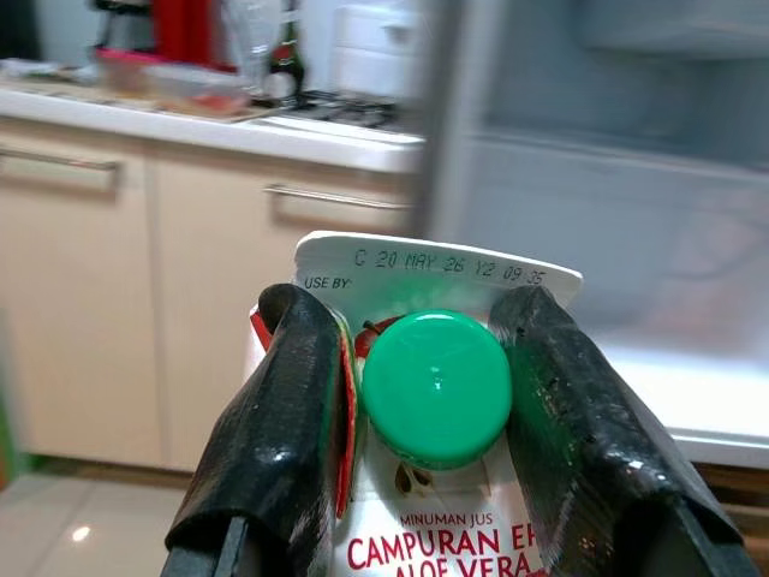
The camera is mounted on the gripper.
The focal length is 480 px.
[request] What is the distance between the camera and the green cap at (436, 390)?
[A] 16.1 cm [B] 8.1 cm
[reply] [B]
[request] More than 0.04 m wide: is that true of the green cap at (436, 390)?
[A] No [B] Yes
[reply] [A]
